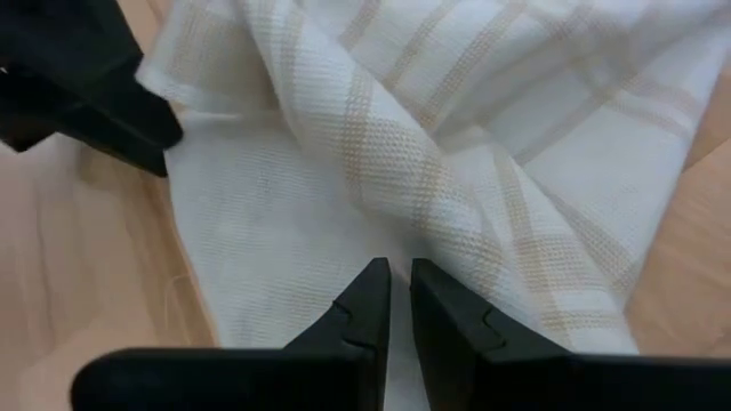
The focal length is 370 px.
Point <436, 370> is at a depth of 8cm.
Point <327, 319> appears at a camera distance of 7cm.
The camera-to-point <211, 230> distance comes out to 17cm.
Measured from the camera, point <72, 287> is 19cm away.
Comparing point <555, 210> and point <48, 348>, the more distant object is point <48, 348>.
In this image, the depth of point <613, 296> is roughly 12cm.
